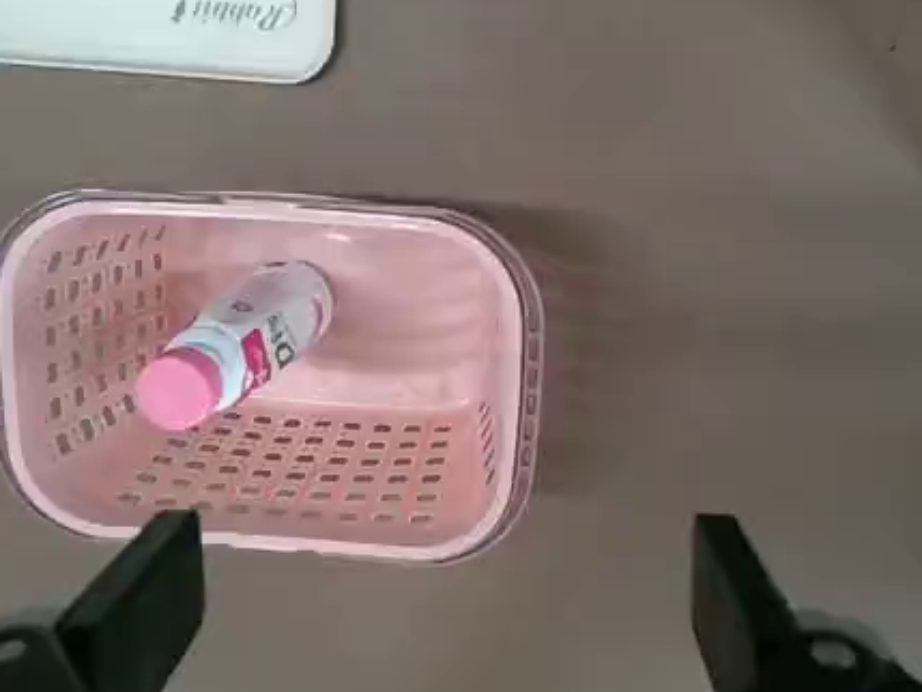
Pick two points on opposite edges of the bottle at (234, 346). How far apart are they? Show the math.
True size ≈ 5.1 cm
Edge pixels: (206, 310), (263, 383)
Size in the image = sqrt((263 - 206)^2 + (383 - 310)^2) = 93 px
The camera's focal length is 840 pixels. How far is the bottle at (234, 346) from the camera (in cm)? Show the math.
Depth = focal length * true size / size in the image = 840 * 5.1 / 93 = 46.1 cm
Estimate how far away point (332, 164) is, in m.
0.598
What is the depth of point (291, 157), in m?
0.599
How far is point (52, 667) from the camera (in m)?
0.094
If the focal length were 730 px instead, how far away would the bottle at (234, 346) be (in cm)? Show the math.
Depth = focal length * true size / size in the image = 730 * 5.1 / 93 = 40.0 cm
